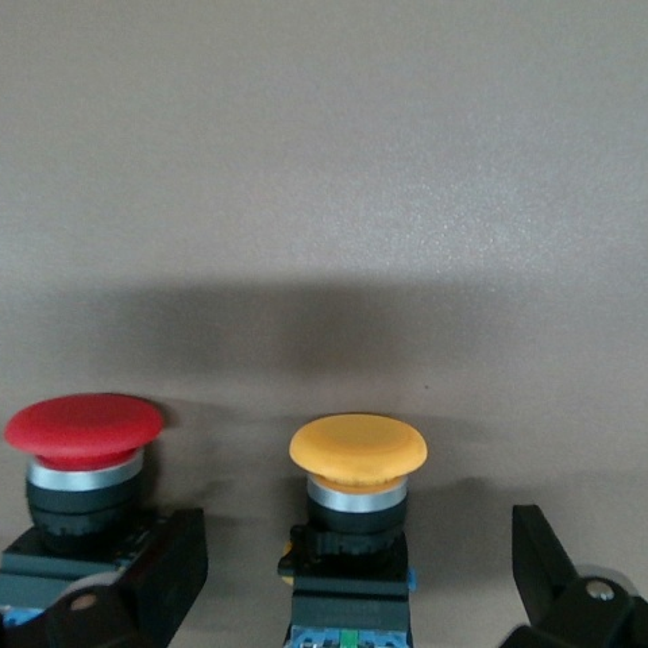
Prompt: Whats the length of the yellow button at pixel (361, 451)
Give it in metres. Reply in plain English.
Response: Measured end to end, the yellow button at pixel (361, 451) is approximately 0.039 m.

